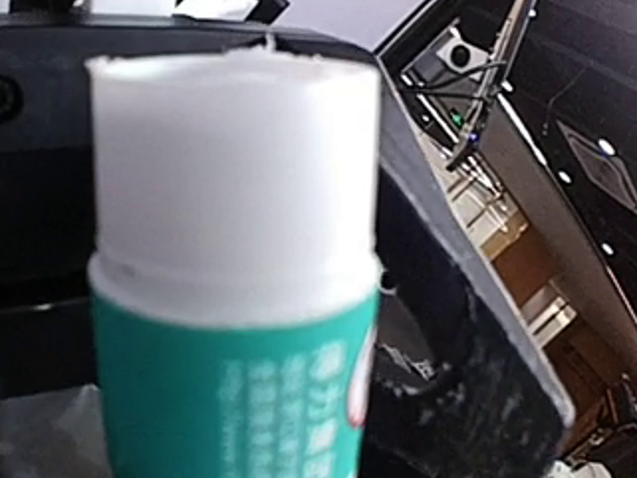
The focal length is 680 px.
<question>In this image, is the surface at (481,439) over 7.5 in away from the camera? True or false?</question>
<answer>False.</answer>
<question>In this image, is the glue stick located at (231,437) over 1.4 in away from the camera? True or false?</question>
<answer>True.</answer>
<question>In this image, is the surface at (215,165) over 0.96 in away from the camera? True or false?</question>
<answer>True.</answer>
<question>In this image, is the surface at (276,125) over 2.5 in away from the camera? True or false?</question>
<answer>False.</answer>
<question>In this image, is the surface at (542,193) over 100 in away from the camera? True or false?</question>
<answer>True.</answer>
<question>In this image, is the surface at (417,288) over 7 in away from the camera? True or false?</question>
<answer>False.</answer>
